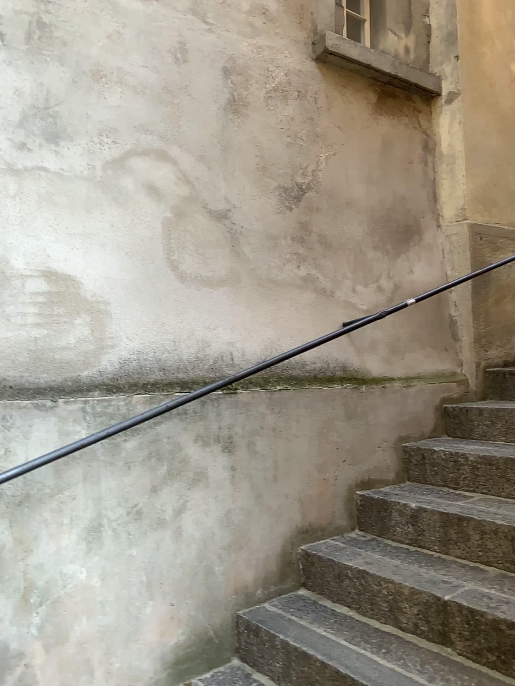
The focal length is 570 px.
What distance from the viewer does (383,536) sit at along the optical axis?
224 centimetres

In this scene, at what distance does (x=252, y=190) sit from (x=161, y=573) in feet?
5.06

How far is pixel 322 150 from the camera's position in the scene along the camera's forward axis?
2697mm

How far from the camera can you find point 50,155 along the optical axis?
6.44ft

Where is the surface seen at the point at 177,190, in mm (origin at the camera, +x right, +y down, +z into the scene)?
(-318, -588, 2232)

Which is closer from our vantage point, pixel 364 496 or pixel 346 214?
pixel 364 496

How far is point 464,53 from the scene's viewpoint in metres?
3.21

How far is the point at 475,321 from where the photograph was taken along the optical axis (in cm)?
289

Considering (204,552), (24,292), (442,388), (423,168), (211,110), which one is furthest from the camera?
(423,168)

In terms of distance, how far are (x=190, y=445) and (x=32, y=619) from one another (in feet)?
2.30

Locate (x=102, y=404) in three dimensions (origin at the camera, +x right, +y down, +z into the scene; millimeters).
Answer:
(-510, 207, 1863)

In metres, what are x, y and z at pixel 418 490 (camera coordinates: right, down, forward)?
(0.65, 0.60, 2.32)

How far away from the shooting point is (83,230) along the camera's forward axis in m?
1.99

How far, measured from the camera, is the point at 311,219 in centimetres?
260

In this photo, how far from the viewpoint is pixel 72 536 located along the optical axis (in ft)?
5.72

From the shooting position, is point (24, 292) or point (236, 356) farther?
point (236, 356)

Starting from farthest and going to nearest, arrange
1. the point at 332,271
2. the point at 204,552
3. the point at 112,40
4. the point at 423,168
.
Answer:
the point at 423,168, the point at 332,271, the point at 112,40, the point at 204,552

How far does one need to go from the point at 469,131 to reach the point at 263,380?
6.30 feet

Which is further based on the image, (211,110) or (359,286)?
(359,286)

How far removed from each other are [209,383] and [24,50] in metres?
1.31

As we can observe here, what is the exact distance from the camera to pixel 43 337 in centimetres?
183

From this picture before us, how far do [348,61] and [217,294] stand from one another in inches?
57.2

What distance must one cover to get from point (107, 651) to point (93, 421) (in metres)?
0.70
